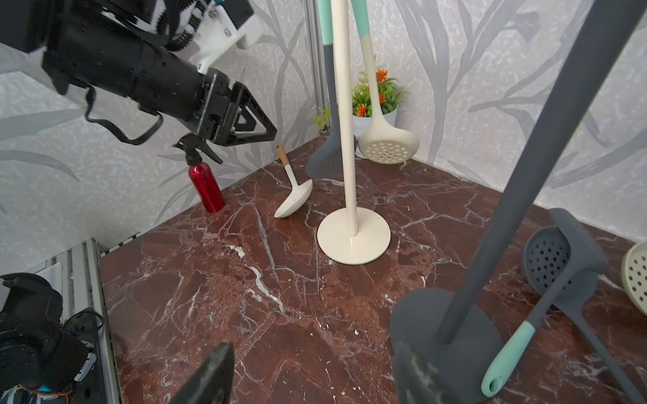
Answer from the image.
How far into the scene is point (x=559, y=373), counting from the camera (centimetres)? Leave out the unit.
30.4
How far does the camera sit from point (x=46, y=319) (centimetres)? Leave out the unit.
28.9
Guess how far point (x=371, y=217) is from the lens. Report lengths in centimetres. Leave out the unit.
51.7
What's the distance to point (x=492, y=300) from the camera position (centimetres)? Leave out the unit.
37.6
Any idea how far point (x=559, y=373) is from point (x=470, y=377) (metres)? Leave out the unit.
0.103
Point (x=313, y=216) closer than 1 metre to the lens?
yes
